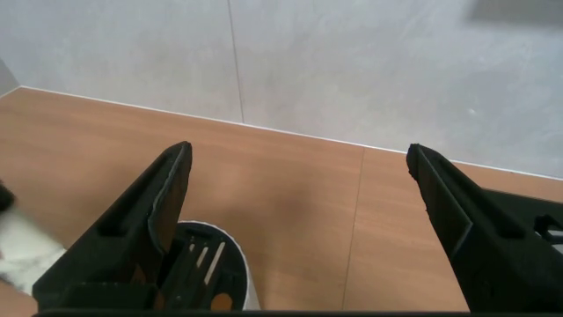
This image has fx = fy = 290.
Can you tell how far the point at (57, 129) is from the camera?
Maybe 0.792 metres.
Depth of the point at (455, 29) from the viewer?
Estimated at 0.466 metres.
Depth to the point at (223, 134), please.
0.714 metres.
the point at (120, 171) further from lens than the point at (210, 210)
(Y/N)
Y
What distance is the point at (474, 42) from the camera at?
The camera is 0.471 metres from the point at (474, 42).
From the camera, how far is the point at (330, 183)?
0.588 metres or so.
Tell me the distance between the point at (474, 42) and the point at (330, 183).
Looks like 0.349 metres.
Give me the direct distance from the point at (120, 171) to the point at (223, 134).
Straight line: 0.249 metres.
